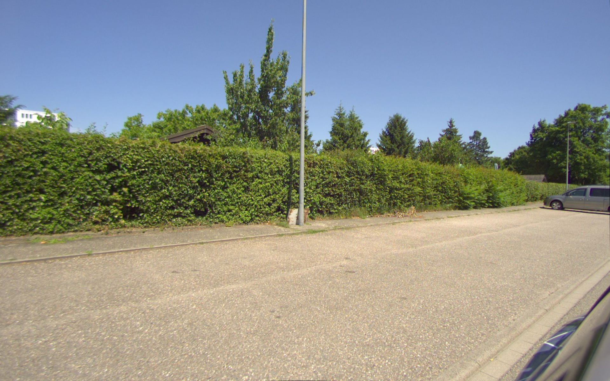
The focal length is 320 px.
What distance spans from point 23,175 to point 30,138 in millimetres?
704

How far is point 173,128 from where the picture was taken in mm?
19651

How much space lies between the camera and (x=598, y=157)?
4658 centimetres

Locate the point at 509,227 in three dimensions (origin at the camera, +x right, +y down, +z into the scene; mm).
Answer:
(7569, 1408, 11468)

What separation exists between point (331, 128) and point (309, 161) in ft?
98.8

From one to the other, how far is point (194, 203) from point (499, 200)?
780 inches

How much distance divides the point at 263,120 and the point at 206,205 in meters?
4.94

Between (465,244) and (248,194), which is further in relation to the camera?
(248,194)

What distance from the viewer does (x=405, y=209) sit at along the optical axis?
14.3 m

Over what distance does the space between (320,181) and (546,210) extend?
1765 cm

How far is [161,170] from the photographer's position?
25.2ft

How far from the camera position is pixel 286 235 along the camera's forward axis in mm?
8075

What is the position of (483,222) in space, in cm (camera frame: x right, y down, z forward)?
(725, 134, 1252)

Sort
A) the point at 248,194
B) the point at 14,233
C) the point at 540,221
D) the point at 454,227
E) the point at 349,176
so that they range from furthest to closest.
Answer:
the point at 540,221, the point at 349,176, the point at 454,227, the point at 248,194, the point at 14,233

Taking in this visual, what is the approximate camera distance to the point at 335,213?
37.6ft

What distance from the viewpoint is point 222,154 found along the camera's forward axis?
881 centimetres

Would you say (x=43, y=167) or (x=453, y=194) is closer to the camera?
(x=43, y=167)

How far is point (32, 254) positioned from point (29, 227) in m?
1.41

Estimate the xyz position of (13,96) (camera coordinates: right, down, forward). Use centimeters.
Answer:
(-685, -208, 751)

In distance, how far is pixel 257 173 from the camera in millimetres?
9317

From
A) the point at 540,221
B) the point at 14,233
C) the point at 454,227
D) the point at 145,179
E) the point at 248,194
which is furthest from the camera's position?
the point at 540,221

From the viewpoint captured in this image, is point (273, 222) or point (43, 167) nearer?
point (43, 167)

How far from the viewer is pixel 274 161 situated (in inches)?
378
